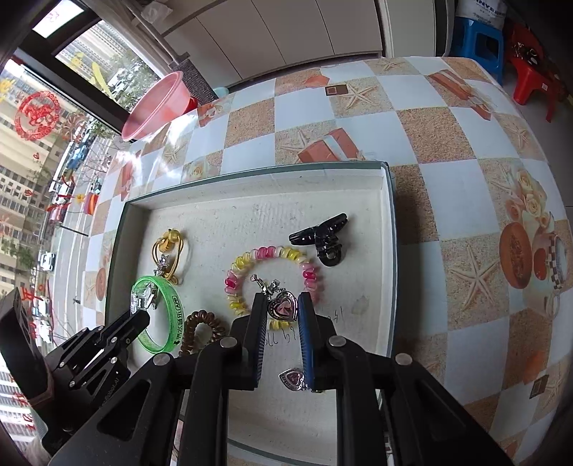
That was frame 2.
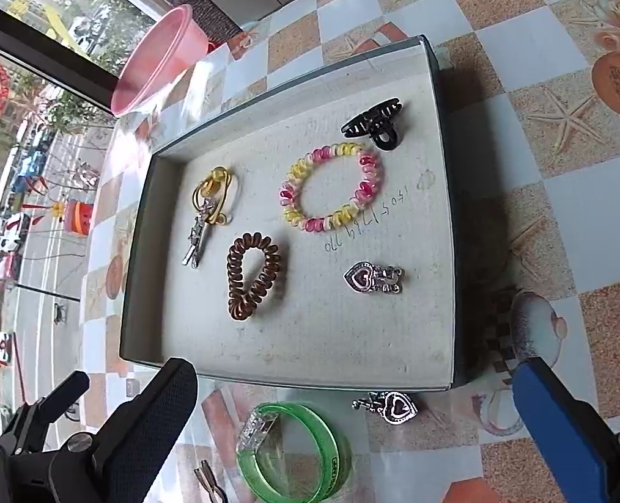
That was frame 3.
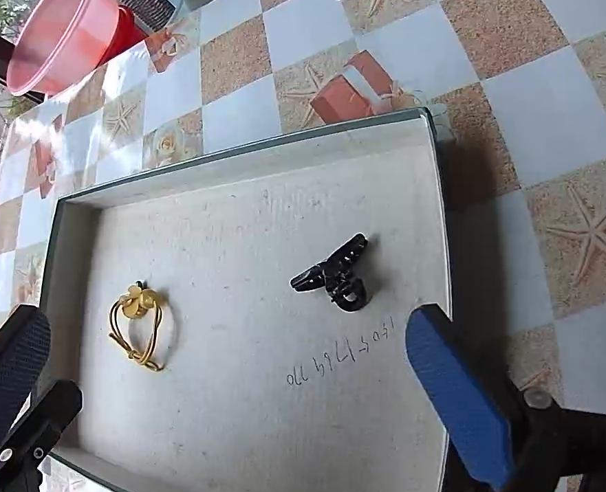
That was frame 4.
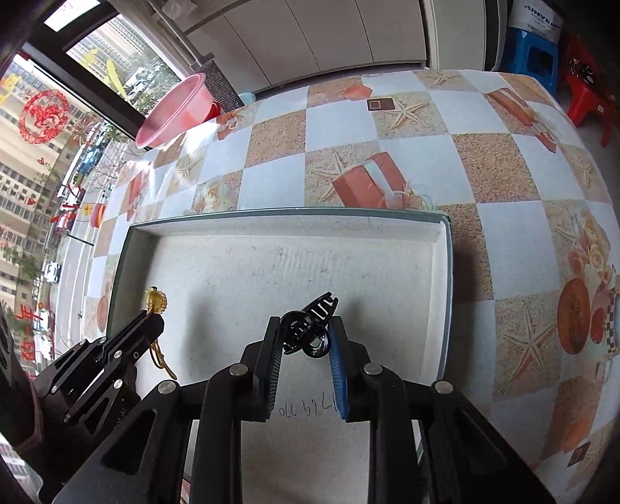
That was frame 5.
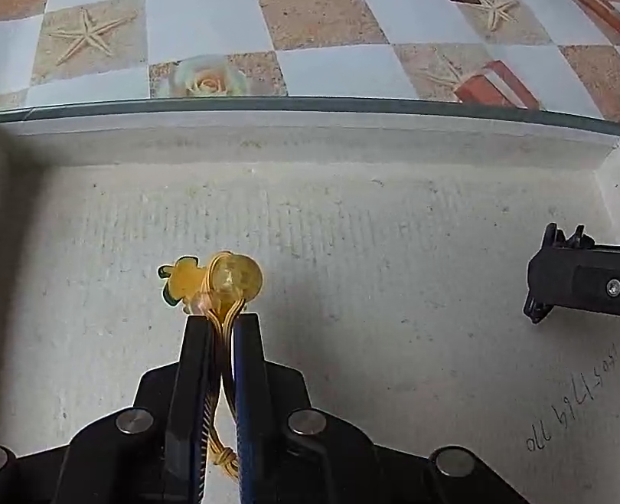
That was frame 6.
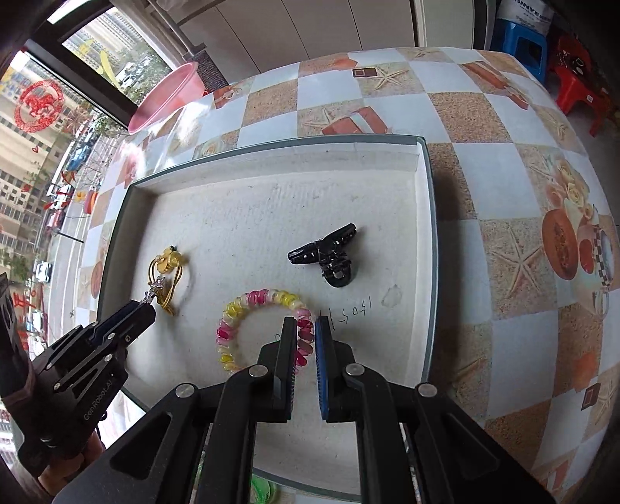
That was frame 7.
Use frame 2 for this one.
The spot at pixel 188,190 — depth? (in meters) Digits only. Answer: 0.194
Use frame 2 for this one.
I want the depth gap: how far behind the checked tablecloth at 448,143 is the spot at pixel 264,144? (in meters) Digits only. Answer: 0.072
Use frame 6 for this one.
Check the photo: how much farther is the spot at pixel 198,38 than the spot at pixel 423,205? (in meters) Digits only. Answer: 0.031
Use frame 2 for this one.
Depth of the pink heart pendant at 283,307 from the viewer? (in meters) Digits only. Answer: 0.129
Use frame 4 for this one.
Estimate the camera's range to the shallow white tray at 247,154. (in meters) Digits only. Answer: 0.238
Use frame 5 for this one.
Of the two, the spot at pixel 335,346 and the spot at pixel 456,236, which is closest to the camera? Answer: spot at pixel 335,346
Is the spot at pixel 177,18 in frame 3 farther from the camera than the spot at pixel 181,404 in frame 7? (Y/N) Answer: Y
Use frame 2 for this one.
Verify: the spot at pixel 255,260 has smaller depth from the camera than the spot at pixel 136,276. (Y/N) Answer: Y
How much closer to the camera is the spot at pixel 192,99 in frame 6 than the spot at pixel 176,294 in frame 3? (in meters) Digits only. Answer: 0.172
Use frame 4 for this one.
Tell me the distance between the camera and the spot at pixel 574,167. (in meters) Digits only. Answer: 0.180
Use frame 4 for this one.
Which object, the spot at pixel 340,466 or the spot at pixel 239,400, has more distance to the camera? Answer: spot at pixel 239,400
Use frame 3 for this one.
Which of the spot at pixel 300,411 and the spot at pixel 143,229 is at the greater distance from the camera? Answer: spot at pixel 143,229
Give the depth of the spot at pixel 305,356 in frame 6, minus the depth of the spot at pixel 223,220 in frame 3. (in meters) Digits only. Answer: -0.150
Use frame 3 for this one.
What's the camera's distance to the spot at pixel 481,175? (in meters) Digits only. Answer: 0.198
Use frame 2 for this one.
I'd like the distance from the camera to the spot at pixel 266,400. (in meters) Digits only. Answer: 0.143
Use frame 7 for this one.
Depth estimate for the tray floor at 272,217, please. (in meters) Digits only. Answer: 0.170
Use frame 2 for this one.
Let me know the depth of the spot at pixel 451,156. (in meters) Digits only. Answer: 0.136
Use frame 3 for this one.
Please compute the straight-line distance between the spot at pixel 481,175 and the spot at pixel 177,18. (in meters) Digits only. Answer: 1.149
